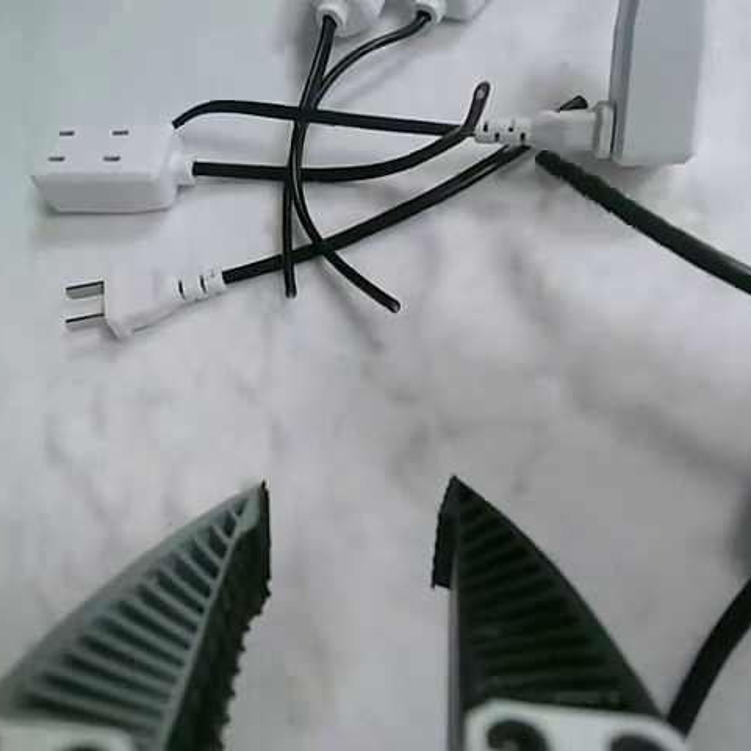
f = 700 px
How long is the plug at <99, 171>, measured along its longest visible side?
5.4 cm, roughly.
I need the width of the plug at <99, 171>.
Maybe 2.9 cm.
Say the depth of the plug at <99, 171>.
Around 24.1 cm.
